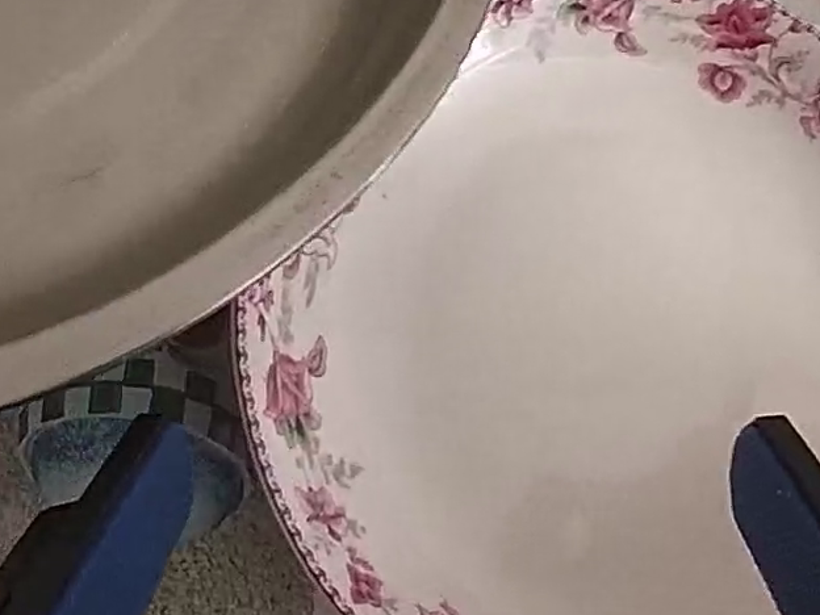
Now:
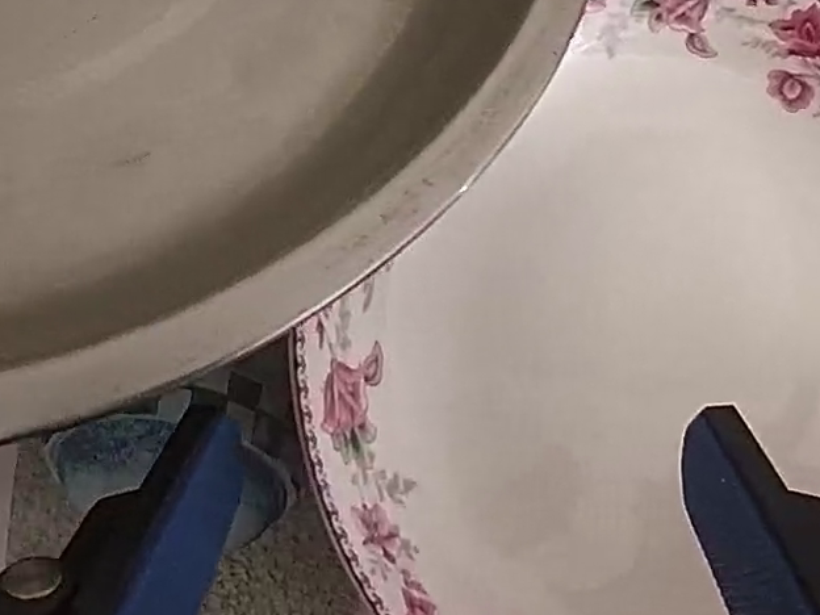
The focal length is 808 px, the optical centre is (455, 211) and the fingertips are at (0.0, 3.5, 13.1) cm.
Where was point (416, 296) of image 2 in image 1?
[357, 294]
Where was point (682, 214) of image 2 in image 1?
[617, 208]
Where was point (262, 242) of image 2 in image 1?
[192, 237]
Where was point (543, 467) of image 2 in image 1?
[489, 452]
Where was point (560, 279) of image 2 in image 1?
[499, 274]
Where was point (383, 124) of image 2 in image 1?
[308, 131]
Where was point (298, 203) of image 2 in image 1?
[230, 204]
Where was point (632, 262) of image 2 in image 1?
[569, 255]
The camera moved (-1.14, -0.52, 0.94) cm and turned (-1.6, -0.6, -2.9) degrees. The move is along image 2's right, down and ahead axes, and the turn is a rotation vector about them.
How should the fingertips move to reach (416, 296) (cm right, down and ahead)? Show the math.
Same point in image 1: (357, 294)
Lens distortion: small
With the camera's turn undone = (357, 294) rotated by (1.6, 0.6, 2.9) degrees = (362, 266)
Shift in x = 362 - 416 = -54 px
Pixels from centre = 362 - 455 = -93 px
Depth = (focal length × move right - pixels from centre × move ahead) / shift = (808 × (-1.14) - (-93) × 0.94) / (-54) = (-921.12 - (-87.42)) / (-54) = -833.7 / (-54) = 15.4 cm
Right of the camera = (x - centre x) × depth / focal length = (416 - 455) × 15.4 / 808 = -0.7 cm
Down from the camera = (y - centre y) × depth / focal length = (296 - 211) × 15.4 / 808 = 1.6 cm
From the fingertips = (right, down, depth) - fingertips = (-0.7, 1.6, 15.4) - (0.0, 3.5, 13.1) = (-0.7, -1.9, 2.3) cm
Between the fingers? no
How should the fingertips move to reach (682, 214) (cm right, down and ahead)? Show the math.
Same point in image 1: (617, 208)
Lens distortion: too large to triangulate
Estimated depth ≈ 17.9 cm
Right of the camera ≈ 5.2 cm
Down from the camera ≈ 0.1 cm
From the fingertips = (right, down, depth) - fingertips = (5.2, 0.1, 17.9) - (0.0, 3.5, 13.1) = (5.2, -3.4, 4.8) cm
Between the fingers? no
